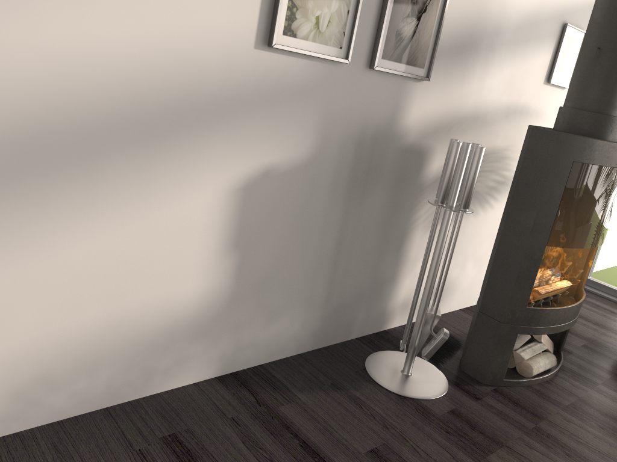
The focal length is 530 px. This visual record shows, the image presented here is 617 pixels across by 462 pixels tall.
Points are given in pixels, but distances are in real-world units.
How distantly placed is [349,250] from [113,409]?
121 centimetres

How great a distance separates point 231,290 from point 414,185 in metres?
1.12

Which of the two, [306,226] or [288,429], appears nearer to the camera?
[288,429]

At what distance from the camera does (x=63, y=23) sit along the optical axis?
145 centimetres

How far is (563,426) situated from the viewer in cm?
236

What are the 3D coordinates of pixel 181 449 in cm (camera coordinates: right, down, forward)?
(-43, 81, 180)

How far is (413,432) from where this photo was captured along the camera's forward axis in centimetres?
212

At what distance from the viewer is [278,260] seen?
7.40ft

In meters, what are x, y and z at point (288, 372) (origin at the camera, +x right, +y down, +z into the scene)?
(-0.09, 0.72, 2.37)

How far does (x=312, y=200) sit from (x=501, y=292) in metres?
1.01

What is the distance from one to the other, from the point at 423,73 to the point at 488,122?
71cm

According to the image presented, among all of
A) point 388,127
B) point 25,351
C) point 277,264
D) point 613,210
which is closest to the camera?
point 25,351

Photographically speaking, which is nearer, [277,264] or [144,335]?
[144,335]

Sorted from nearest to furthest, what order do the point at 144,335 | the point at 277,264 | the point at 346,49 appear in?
the point at 144,335 → the point at 346,49 → the point at 277,264

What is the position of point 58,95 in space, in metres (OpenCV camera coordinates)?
(-0.70, -0.32, 1.50)

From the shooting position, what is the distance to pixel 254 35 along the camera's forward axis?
1.84 metres

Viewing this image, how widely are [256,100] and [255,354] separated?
43.8 inches

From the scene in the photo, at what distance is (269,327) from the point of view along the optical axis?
2.35m

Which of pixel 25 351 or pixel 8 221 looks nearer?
pixel 8 221

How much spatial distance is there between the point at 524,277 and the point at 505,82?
1.14 metres

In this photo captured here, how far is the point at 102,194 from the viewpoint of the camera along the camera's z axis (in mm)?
1671

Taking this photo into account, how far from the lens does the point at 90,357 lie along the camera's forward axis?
182cm

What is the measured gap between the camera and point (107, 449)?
1.74m
